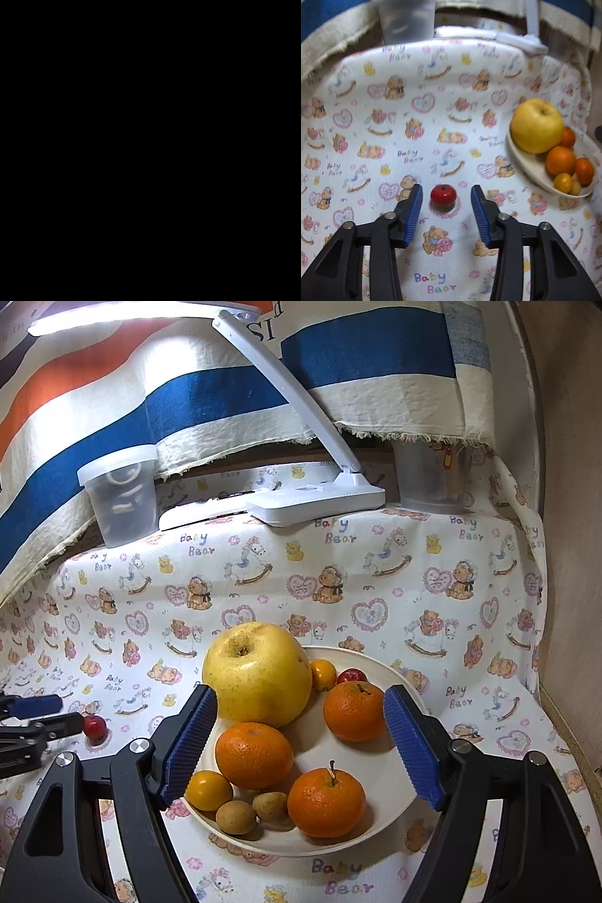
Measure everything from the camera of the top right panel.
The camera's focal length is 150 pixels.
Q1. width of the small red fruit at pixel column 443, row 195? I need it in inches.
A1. 1.1 inches

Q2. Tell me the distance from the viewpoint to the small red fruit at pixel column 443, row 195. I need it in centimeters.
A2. 14.5 centimeters

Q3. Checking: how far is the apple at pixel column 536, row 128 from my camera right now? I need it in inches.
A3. 6.5 inches

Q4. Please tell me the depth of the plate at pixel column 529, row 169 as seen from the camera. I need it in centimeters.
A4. 16.3 centimeters

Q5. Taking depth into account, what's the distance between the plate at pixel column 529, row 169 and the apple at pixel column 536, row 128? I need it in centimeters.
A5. 5.4 centimeters

